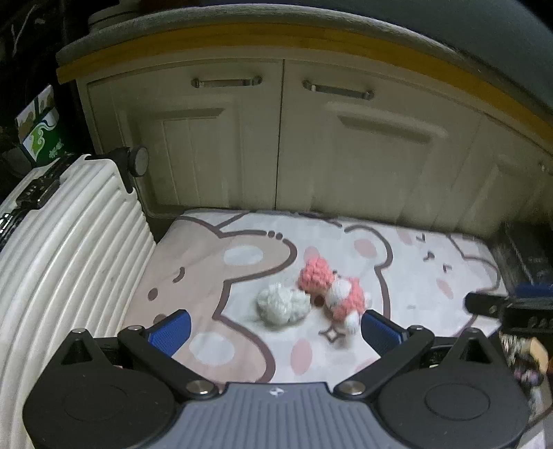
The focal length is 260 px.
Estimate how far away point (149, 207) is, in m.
0.437
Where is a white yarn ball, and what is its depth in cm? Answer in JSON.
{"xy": [282, 305], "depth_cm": 29.3}
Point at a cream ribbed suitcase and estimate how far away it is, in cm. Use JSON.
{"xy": [59, 249], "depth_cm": 20.5}
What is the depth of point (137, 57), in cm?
23.1
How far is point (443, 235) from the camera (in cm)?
45.8
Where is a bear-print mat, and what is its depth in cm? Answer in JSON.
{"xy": [214, 269], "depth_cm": 36.0}
